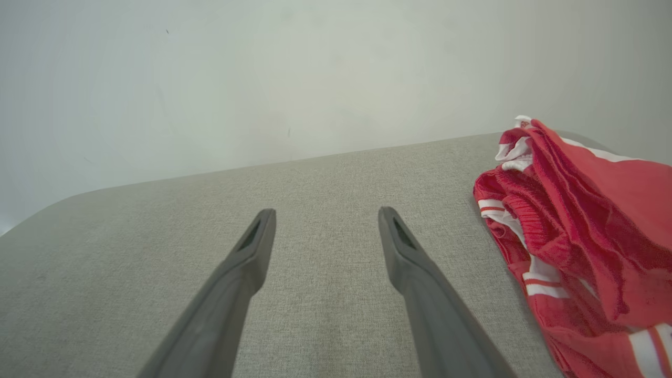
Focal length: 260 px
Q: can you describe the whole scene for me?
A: a crumpled red piece of clothing with white stripes lies on the right side of a grey fabric surface. two dark gripper fingers reach in from the bottom, with nothing between them. a plain pale wall fills the background.
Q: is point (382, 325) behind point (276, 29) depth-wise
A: no
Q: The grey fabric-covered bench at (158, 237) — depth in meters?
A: 0.310
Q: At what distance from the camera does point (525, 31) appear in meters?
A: 0.464
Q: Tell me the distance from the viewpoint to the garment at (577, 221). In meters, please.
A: 0.144
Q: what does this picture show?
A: it shows a gripper's two open fingers over a grey fabric surface, with a bunched-up red and white garment off to the right.
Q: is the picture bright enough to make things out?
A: yes, it's evenly lit
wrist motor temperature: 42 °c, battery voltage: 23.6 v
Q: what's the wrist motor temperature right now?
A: the wrist motor is at 42 °c.
